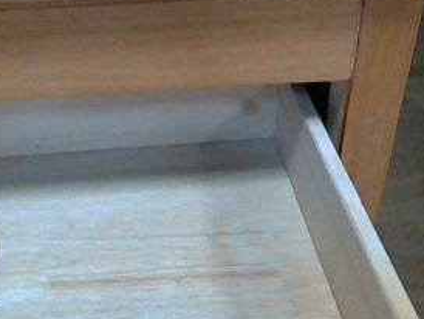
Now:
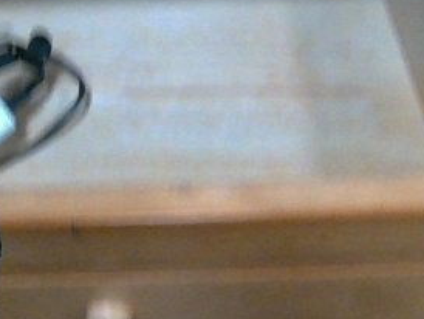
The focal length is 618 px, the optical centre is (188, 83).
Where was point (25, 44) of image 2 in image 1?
out of view
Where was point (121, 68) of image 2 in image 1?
[45, 260]
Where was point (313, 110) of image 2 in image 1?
[229, 294]
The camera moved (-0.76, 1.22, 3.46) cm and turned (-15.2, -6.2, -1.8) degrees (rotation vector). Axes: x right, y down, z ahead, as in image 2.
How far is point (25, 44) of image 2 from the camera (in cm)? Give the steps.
Same point in image 1: out of view, so can't triangulate
Estimated depth ≈ 40.4 cm
